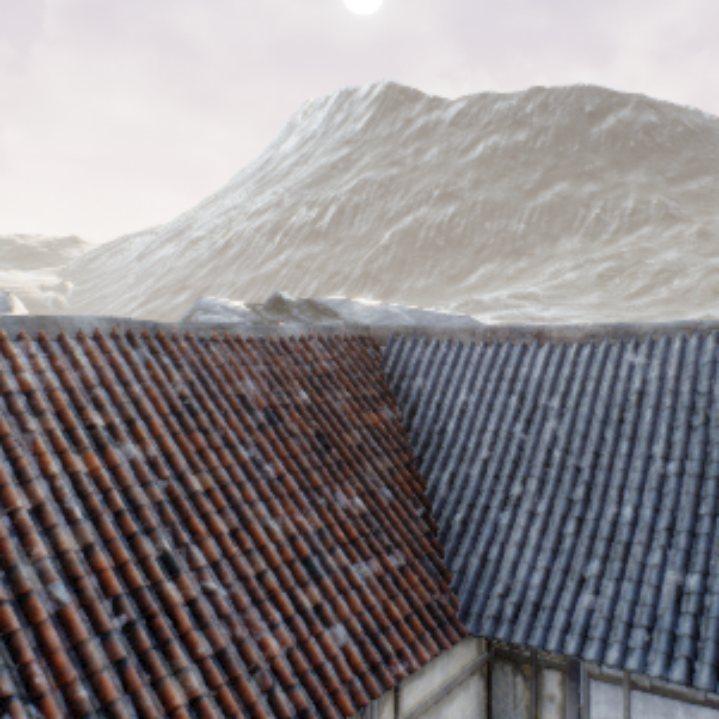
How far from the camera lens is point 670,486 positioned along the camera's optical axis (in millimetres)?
7646

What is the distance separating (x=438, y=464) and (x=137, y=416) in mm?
3680

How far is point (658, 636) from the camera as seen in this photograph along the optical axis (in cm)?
684

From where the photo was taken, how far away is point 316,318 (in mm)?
27880

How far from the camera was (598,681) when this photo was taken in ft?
25.9

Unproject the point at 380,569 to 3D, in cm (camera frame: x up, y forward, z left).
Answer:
(-204, 762, -26)

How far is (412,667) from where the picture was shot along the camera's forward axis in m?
6.93

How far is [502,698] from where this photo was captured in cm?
854

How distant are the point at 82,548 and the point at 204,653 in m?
1.17

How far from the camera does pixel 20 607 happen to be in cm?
535

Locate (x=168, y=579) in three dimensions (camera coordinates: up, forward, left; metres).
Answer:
(-1.67, 6.17, 1.42)

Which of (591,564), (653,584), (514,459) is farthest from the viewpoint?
(514,459)

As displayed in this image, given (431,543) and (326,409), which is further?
(326,409)

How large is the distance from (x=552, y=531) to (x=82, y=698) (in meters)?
4.73

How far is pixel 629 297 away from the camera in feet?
223

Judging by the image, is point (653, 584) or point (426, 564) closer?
point (653, 584)

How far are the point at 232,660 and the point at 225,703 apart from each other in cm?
33

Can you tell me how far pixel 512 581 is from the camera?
7.87m

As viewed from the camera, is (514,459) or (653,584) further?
(514,459)

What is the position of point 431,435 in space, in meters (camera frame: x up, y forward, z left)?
(-0.96, 9.70, -0.96)

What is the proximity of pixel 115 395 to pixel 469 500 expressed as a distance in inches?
157

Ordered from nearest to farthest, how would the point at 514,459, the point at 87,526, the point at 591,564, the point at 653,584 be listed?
the point at 87,526, the point at 653,584, the point at 591,564, the point at 514,459

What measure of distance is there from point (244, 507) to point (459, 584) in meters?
2.53
